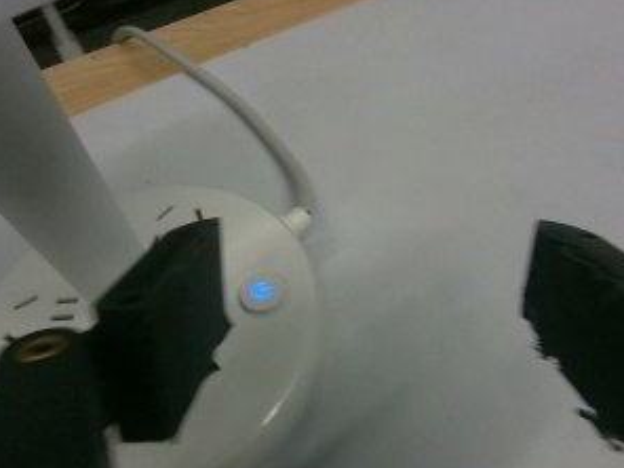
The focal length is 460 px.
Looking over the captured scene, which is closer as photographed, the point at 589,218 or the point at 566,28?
the point at 589,218

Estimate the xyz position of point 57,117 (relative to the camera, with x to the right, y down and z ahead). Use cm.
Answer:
(-5.1, -2.3, 9.3)

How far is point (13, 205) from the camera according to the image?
9.6 cm

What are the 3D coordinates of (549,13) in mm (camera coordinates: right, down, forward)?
(166, -154, 310)

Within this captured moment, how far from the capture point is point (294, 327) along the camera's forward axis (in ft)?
0.484

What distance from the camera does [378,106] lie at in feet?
0.841

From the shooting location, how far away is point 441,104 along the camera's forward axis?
0.838ft

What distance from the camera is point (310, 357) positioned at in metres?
0.143

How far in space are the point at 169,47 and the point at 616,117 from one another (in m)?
0.268

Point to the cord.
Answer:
[235, 108]

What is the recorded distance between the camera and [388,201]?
214 millimetres

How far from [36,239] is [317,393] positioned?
0.102 m

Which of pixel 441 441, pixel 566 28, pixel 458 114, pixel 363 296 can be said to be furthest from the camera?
pixel 566 28

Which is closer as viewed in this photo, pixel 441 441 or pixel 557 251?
pixel 557 251

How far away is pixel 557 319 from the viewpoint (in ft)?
0.290

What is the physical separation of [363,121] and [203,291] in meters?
0.185

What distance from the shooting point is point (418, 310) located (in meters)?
0.179

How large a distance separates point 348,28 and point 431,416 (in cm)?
25.4
